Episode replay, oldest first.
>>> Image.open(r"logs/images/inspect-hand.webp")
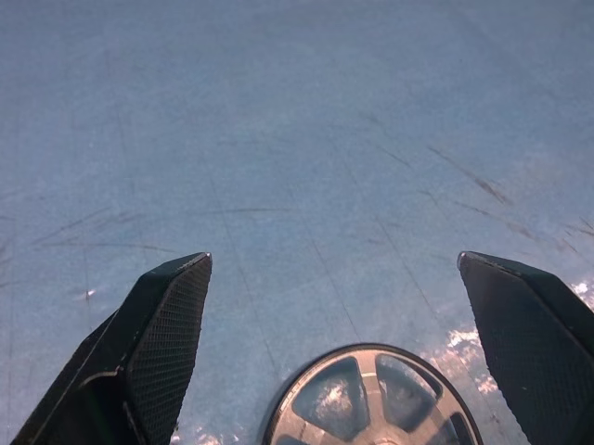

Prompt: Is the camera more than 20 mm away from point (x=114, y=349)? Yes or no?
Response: yes

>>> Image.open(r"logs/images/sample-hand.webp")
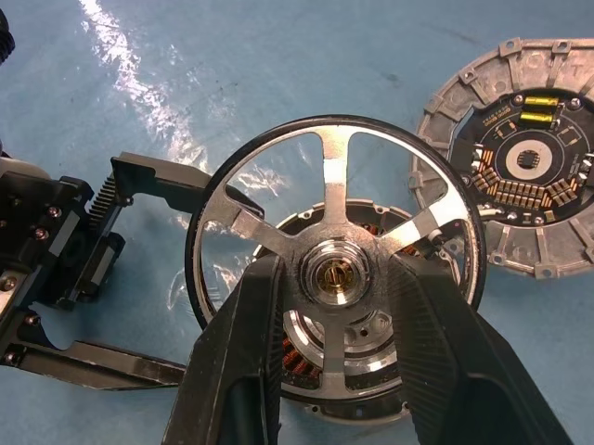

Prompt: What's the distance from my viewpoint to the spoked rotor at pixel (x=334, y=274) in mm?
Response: 97 mm

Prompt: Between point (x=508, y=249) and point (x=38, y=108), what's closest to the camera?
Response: point (x=508, y=249)

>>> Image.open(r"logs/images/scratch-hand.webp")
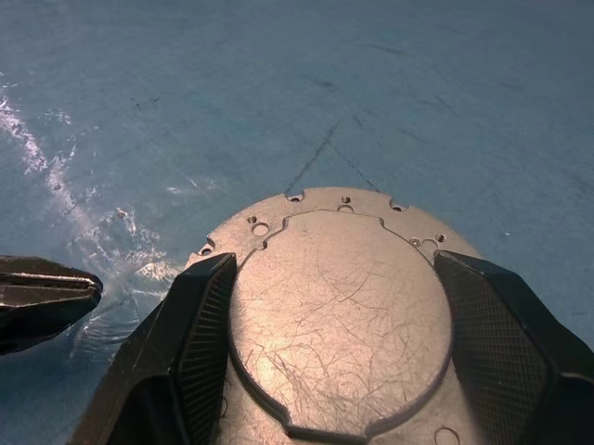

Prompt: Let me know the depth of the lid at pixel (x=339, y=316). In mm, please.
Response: 89 mm

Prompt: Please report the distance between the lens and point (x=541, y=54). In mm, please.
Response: 271 mm

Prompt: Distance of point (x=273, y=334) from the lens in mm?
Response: 86 mm

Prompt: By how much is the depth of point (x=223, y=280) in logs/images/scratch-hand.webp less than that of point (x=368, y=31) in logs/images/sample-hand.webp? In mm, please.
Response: 189 mm

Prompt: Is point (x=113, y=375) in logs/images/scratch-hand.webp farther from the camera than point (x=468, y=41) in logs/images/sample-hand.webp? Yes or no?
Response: no

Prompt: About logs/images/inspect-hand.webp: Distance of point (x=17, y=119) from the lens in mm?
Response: 267 mm

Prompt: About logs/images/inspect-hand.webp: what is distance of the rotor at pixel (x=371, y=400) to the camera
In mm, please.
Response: 161 mm

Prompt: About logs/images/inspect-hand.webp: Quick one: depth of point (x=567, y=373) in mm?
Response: 64 mm

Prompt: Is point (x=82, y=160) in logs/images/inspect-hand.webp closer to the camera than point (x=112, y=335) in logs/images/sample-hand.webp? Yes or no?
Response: no

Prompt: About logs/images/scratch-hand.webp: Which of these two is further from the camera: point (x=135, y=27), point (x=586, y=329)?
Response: point (x=135, y=27)

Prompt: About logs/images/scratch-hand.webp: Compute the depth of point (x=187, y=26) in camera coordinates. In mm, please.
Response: 304 mm

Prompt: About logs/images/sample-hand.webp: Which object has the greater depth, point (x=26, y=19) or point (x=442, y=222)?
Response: point (x=26, y=19)

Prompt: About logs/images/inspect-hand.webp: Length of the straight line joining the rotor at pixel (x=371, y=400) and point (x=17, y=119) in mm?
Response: 303 mm

